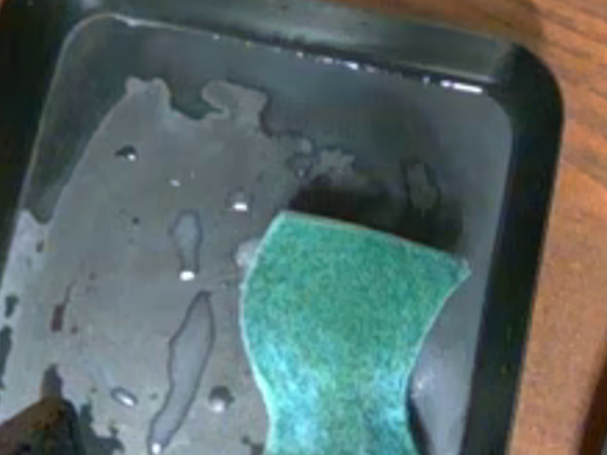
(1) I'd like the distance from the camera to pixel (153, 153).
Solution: approximately 33 cm
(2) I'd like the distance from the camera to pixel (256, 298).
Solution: approximately 29 cm
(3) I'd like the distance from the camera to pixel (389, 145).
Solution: approximately 32 cm
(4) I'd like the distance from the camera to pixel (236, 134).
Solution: approximately 33 cm
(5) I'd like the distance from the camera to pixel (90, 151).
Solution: approximately 33 cm
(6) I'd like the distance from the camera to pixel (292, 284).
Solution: approximately 29 cm
